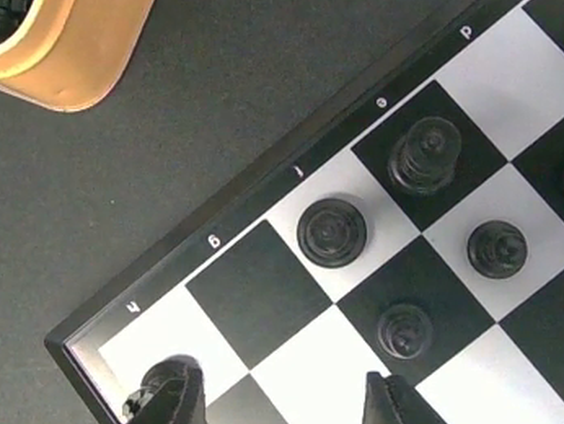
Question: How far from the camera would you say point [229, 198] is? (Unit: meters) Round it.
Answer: 0.19 meters.

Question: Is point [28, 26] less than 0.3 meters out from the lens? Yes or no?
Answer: Yes.

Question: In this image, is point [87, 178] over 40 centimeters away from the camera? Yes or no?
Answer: No.

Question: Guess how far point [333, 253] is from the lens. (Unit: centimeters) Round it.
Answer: 18 centimeters.

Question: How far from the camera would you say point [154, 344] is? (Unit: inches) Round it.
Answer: 7 inches.

